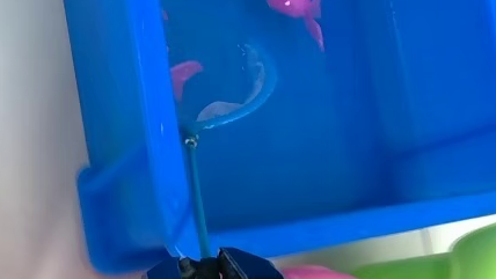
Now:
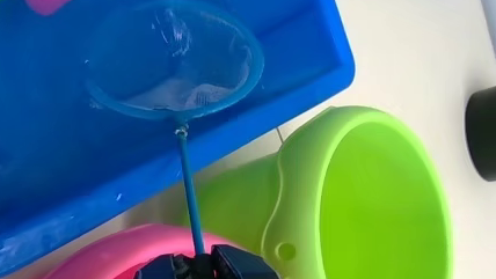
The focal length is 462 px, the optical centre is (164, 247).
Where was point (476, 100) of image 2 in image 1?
out of view
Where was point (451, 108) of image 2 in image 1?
out of view
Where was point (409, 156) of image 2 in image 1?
out of view
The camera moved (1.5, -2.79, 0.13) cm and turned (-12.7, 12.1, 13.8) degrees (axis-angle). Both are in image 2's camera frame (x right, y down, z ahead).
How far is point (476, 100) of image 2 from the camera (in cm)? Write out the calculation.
In image 1: out of view, so can't triangulate
Estimated depth ≈ 48.7 cm
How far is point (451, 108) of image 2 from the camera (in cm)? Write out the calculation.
In image 1: out of view, so can't triangulate
Estimated depth ≈ 46.0 cm
